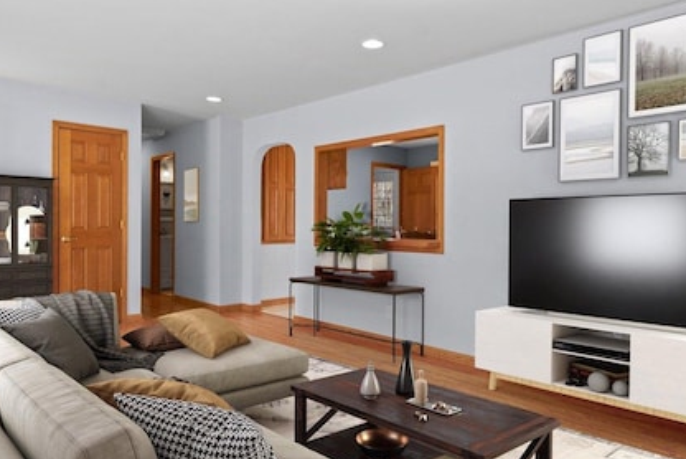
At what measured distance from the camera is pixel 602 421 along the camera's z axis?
3.44m

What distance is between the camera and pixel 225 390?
3.08 metres

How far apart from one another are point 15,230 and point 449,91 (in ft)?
13.9

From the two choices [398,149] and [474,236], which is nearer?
[474,236]

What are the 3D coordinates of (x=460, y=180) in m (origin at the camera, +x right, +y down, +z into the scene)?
(1.00, -0.41, 4.86)

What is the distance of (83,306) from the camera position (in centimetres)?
329

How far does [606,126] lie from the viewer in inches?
153

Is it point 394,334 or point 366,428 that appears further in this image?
point 394,334

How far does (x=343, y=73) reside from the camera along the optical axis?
208 inches

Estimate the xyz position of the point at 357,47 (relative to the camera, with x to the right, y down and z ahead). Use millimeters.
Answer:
(112, -1425, 4506)

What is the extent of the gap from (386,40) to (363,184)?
450cm

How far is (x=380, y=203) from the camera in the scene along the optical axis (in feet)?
29.7

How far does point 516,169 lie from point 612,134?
78 centimetres

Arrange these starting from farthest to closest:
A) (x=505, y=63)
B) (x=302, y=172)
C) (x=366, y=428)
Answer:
(x=302, y=172) → (x=505, y=63) → (x=366, y=428)

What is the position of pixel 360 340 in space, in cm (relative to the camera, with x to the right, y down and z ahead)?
(18, 111, 572)

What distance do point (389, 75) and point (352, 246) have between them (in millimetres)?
1669

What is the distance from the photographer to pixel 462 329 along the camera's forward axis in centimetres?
488

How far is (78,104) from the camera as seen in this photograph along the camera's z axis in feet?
20.2

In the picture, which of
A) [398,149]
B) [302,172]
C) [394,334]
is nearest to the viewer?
[394,334]

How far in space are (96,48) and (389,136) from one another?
2649mm

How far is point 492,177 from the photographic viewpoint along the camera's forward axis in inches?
182

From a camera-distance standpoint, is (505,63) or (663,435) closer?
(663,435)

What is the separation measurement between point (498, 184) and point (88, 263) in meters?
4.38
